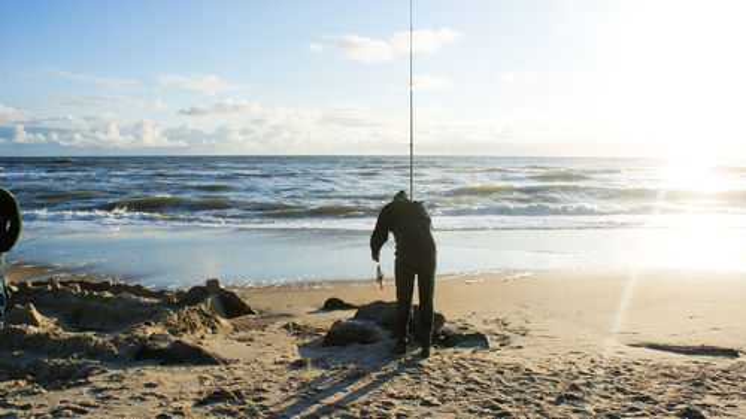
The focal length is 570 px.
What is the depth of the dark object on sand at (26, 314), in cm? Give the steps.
Edge pixels: (6, 318), (46, 321)
Real size ≈ 36.0 cm
Apparent size = √((46 - 6)² + (321 - 318)²) = 40 px
Distance from the camera = focal length · real size / apparent size = 570 · 36.0 / 40 = 513.0 cm
